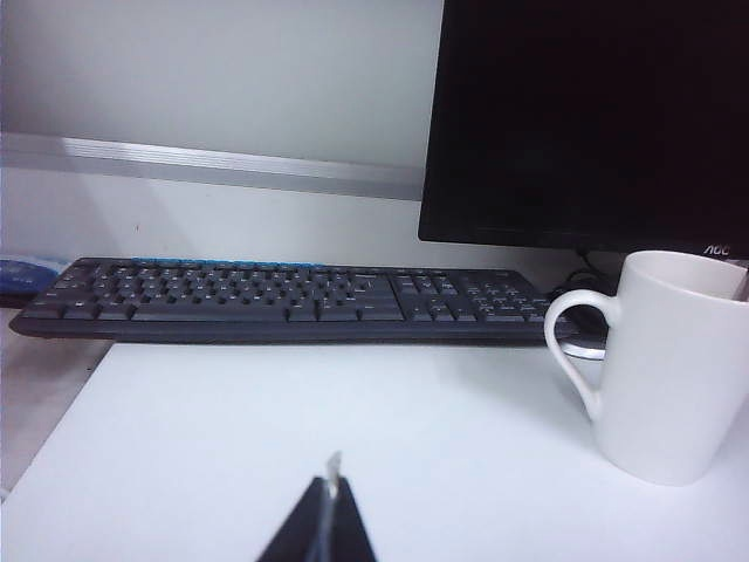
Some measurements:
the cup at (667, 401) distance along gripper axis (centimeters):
16.3
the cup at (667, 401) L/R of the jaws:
right
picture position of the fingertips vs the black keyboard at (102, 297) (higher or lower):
lower
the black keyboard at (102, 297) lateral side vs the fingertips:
left
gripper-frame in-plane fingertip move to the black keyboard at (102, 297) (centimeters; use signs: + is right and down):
[-21.0, 13.0]
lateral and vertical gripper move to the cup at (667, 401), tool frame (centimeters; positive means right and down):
[16.4, 12.1]
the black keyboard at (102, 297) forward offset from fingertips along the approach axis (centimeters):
28.6
